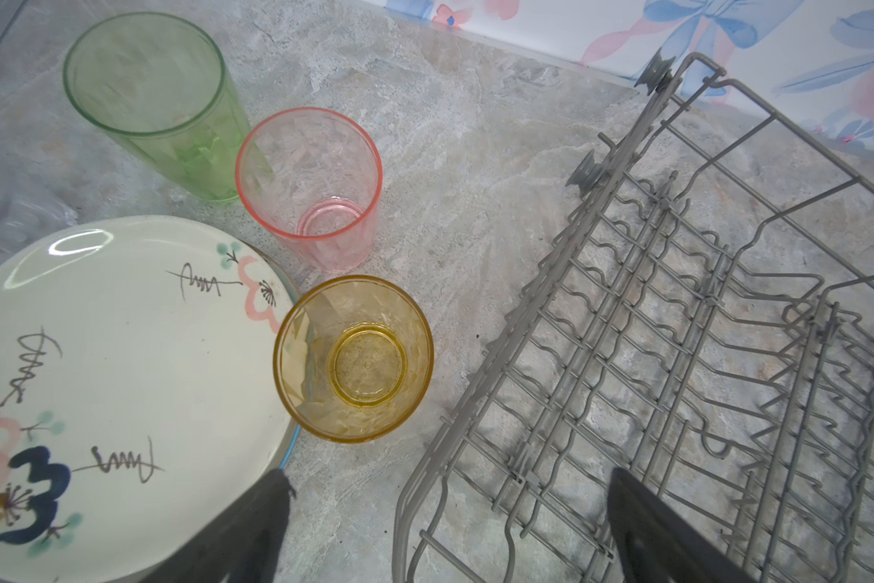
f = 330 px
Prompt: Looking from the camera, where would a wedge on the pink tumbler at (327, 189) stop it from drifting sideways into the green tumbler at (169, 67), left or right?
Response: left

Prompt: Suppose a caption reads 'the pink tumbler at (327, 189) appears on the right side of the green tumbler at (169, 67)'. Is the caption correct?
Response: yes

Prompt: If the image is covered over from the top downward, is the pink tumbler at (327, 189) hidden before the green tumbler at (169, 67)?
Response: no

